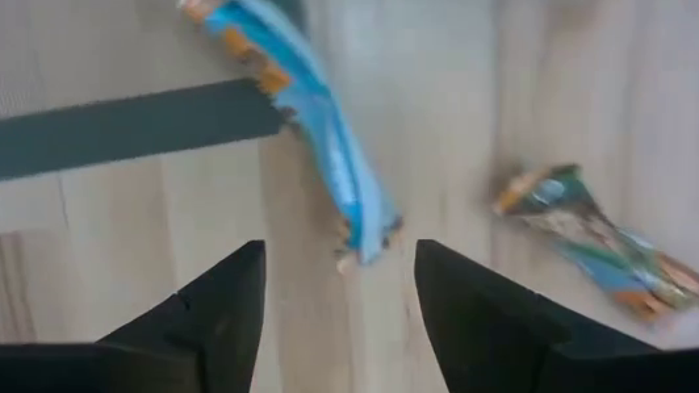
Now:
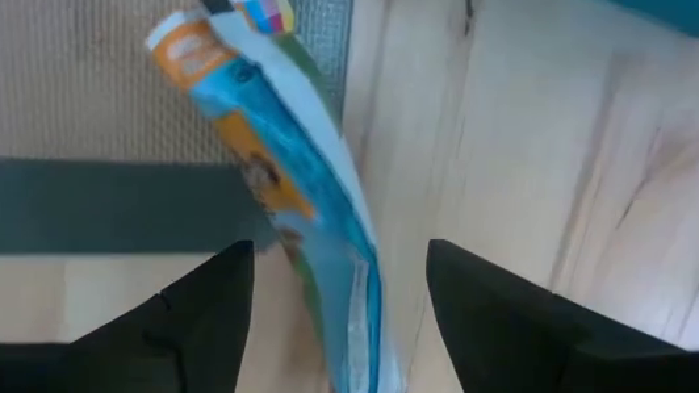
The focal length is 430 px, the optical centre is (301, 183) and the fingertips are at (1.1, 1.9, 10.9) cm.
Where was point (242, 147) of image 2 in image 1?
[240, 49]
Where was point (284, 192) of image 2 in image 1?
[268, 72]
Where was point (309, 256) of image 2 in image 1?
[304, 123]
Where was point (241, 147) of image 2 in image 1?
[239, 50]
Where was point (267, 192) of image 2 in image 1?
[259, 76]
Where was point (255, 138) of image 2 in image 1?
[245, 39]
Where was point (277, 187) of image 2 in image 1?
[264, 70]
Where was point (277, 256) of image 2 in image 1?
[285, 135]
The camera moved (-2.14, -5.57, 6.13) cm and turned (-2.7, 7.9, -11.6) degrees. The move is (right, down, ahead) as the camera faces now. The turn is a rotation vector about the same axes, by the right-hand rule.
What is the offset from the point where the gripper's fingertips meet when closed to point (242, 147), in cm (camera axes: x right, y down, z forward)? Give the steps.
Same point in image 1: (240, 49)
Lens distortion: small
With the camera's turn undone = (240, 49) rotated by (2.7, -7.9, 11.6) degrees = (209, 7)
Parallax in y = 7 - 147 = -140 px
Pixels from centre = 7 - 183 = -176 px
Depth = (focal length · move down - pixels from centre · move ahead) / parallax = (430 · (-5.57) - (-176) · 6.13) / (-140) = (-2395.1 - (-1078.88)) / (-140) = -1316.22 / (-140) = 9.4 cm
Right of the camera = (x - centre x) · depth / focal length = (242 - 301) · 9.4 / 430 = -1.3 cm
Down from the camera = (y - centre y) · depth / focal length = (147 - 183) · 9.4 / 430 = -0.8 cm
From the fingertips = (right, down, depth) - fingertips = (-1.3, -0.8, 9.4) - (1.1, 1.9, 10.9) = (-2.4, -2.7, -1.5) cm
If I closed now, would that point be between the fingertips? no
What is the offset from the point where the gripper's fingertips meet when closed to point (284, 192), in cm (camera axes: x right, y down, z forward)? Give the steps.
Same point in image 1: (268, 72)
Lens distortion: small
With the camera's turn undone = (268, 72) rotated by (2.7, -7.9, 11.6) degrees = (233, 38)
Parallax in y = 38 - 192 = -154 px
Pixels from centre = 38 - 183 = -145 px
Depth = (focal length · move down - pixels from centre · move ahead) / parallax = (430 · (-5.57) - (-145) · 6.13) / (-154) = (-2395.1 - (-888.85)) / (-154) = -1506.25 / (-154) = 9.8 cm
Right of the camera = (x - centre x) · depth / focal length = (284 - 301) · 9.8 / 430 = -0.4 cm
Down from the camera = (y - centre y) · depth / focal length = (192 - 183) · 9.8 / 430 = 0.2 cm
From the fingertips = (right, down, depth) - fingertips = (-0.4, 0.2, 9.8) - (1.1, 1.9, 10.9) = (-1.5, -1.7, -1.1) cm
If I closed now, would that point be between the fingertips? no
